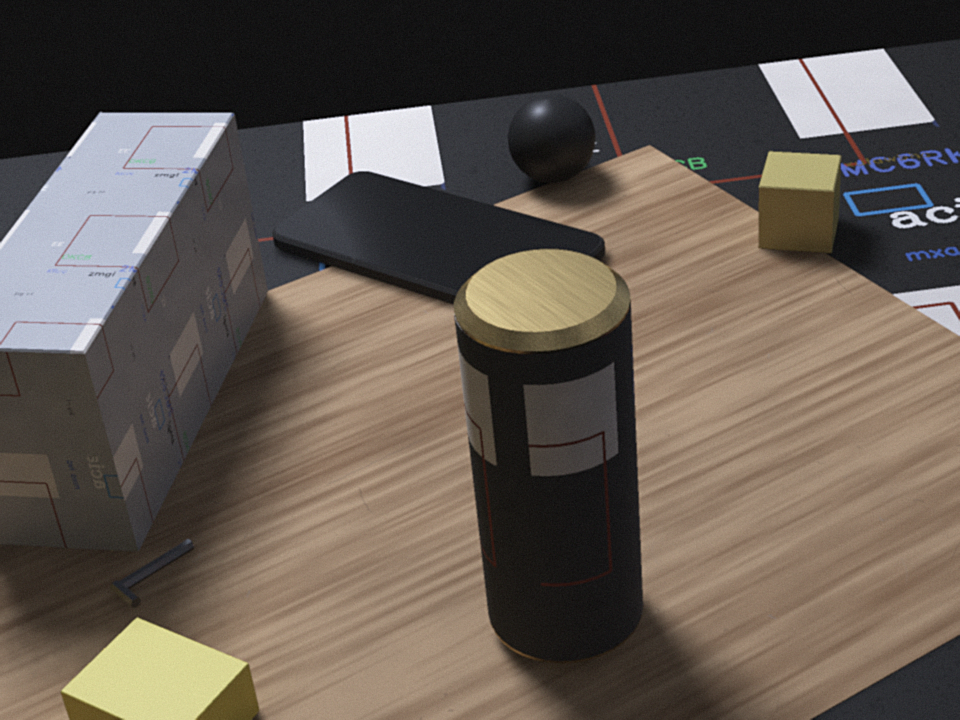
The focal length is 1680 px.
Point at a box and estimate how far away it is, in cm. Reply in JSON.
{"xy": [120, 324], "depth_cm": 59.9}
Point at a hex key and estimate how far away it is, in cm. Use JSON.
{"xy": [148, 571], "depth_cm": 60.9}
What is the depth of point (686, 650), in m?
0.558
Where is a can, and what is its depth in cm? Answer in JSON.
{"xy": [553, 451], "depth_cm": 50.1}
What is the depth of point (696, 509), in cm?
61.6
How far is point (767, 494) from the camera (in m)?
0.619
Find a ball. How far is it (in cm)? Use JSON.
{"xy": [551, 138], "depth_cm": 79.4}
